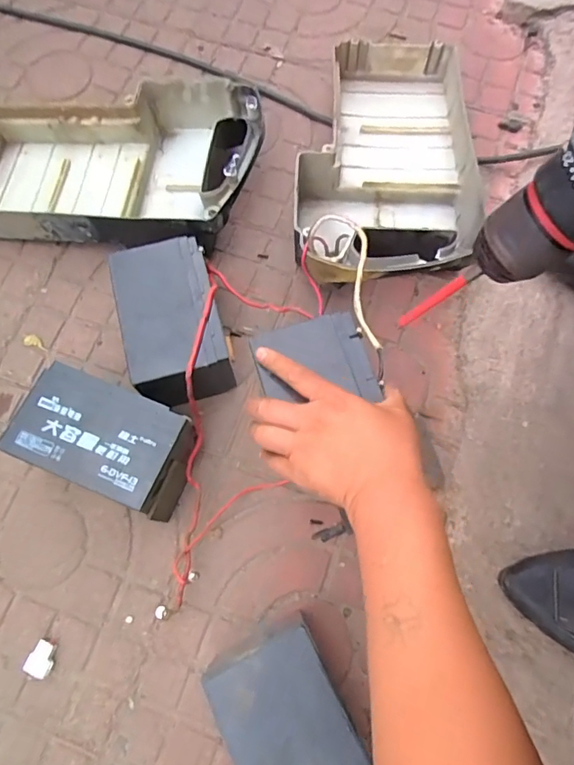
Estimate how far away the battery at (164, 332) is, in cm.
53.6
